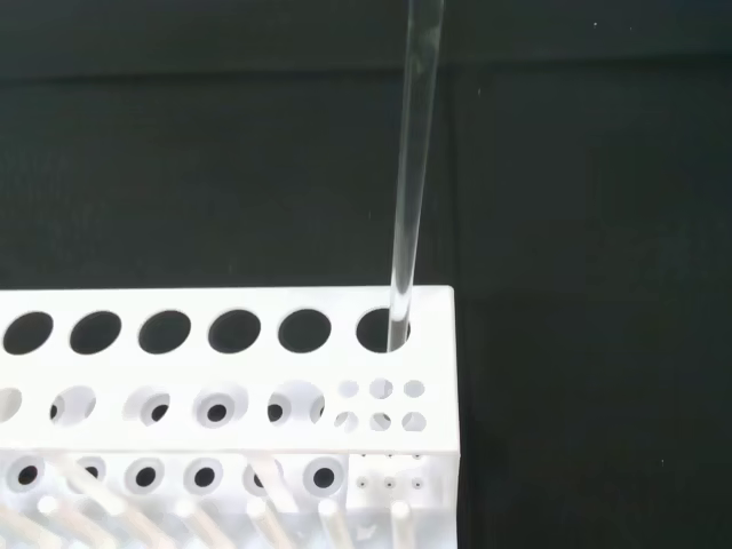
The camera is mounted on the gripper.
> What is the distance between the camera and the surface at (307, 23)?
~53.4 centimetres
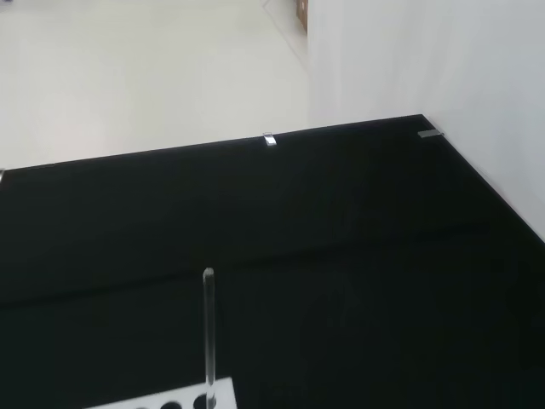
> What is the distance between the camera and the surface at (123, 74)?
~298.4 centimetres
